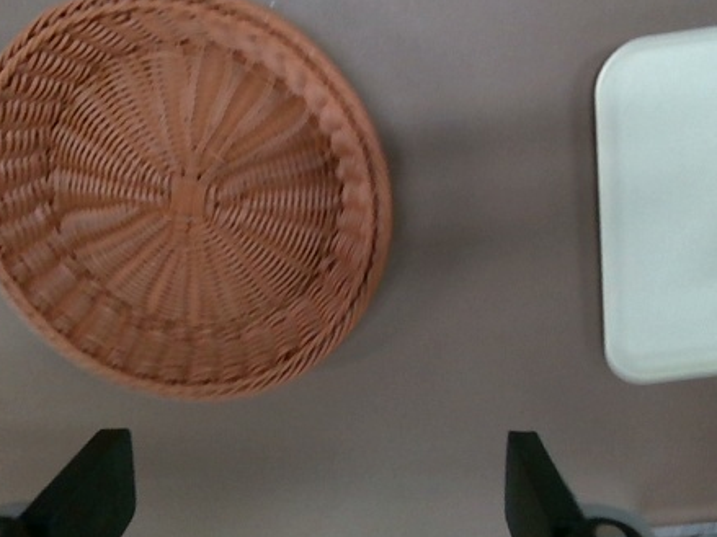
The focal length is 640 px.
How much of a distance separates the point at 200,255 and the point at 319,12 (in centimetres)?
20.0

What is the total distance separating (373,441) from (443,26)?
343 millimetres

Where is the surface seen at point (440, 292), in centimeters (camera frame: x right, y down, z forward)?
(6.4, 1.9, 50.0)

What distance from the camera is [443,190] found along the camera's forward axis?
470 mm

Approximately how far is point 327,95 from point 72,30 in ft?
0.544

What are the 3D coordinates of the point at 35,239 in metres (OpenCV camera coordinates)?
(-0.239, -0.022, 0.472)

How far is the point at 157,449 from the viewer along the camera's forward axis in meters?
0.569

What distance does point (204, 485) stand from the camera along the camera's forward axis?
581 millimetres

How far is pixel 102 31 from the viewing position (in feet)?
1.327

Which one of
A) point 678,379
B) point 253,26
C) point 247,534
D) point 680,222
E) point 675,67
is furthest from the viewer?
point 247,534

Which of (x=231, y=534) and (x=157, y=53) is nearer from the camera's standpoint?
(x=157, y=53)

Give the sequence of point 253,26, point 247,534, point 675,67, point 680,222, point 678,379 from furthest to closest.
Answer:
point 247,534 > point 678,379 > point 680,222 > point 675,67 > point 253,26

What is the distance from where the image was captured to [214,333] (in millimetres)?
502

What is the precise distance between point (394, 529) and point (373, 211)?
0.324 metres

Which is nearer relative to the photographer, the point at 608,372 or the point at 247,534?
the point at 608,372

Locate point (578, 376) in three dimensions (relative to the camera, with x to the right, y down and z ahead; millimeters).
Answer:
(181, 88, 520)

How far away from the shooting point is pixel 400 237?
48.5 centimetres

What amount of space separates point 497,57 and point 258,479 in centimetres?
40.7

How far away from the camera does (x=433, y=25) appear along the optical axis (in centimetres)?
42.8

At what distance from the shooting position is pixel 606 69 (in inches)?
16.87

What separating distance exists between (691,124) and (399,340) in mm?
271

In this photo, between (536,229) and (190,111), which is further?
(536,229)

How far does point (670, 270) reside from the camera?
18.92 inches
